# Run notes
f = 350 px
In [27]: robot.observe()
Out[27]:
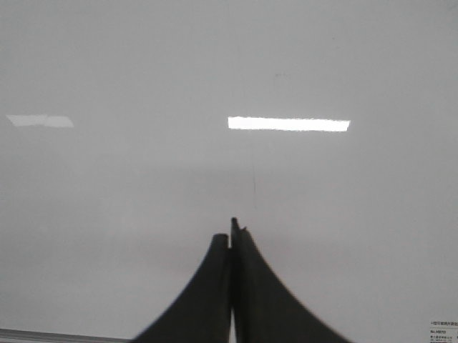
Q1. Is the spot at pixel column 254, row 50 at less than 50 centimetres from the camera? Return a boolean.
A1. true

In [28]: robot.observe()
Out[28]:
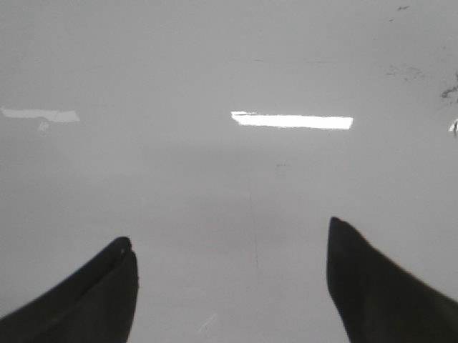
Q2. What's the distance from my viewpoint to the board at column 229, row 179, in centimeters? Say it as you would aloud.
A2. thirty-four centimetres

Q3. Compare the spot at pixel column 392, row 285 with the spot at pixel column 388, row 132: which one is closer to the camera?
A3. the spot at pixel column 392, row 285

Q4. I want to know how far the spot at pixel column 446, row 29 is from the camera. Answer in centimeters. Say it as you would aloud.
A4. thirty-one centimetres

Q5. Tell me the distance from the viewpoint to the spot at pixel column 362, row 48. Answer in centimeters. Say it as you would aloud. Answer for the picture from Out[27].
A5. thirty centimetres

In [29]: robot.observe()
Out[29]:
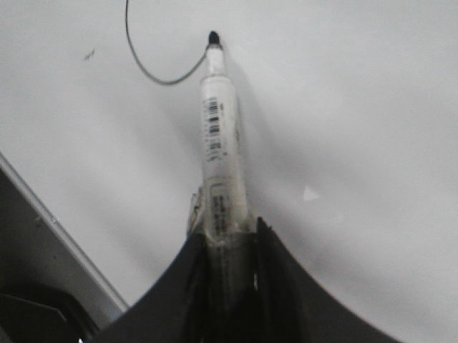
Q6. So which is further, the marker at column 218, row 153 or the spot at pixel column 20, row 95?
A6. the spot at pixel column 20, row 95

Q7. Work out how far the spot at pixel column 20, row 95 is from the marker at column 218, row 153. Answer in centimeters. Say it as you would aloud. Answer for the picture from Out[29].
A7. twenty-one centimetres

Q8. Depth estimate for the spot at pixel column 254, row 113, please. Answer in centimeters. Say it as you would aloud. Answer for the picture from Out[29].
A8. fifteen centimetres

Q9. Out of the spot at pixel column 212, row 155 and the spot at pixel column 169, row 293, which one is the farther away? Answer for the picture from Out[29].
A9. the spot at pixel column 212, row 155

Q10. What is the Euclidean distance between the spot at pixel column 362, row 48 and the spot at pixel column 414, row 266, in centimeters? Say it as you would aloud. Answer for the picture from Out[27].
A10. nineteen centimetres

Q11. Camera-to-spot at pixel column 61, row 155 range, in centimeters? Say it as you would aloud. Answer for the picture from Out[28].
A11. thirty-six centimetres

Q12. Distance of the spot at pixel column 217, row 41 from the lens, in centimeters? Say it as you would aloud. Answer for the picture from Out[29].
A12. fifteen centimetres

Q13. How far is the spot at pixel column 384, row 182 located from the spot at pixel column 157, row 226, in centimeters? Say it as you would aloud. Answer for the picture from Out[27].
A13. twenty centimetres

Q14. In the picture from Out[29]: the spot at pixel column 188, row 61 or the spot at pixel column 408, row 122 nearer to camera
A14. the spot at pixel column 408, row 122

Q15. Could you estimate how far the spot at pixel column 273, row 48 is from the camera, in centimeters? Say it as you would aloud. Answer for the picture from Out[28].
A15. thirty-three centimetres

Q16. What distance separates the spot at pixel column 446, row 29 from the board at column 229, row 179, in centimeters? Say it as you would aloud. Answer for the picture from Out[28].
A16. twenty-three centimetres

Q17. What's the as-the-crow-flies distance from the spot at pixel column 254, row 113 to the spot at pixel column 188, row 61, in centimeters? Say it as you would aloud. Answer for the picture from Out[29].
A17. four centimetres

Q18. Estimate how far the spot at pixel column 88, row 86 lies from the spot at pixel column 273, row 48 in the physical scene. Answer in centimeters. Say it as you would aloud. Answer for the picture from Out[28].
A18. nineteen centimetres

